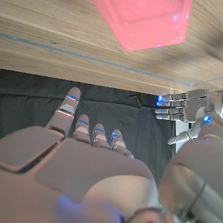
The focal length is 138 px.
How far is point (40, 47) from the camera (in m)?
0.37
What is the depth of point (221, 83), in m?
0.65
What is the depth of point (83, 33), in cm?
30.9
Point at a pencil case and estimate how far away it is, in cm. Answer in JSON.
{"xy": [143, 22], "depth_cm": 26.8}
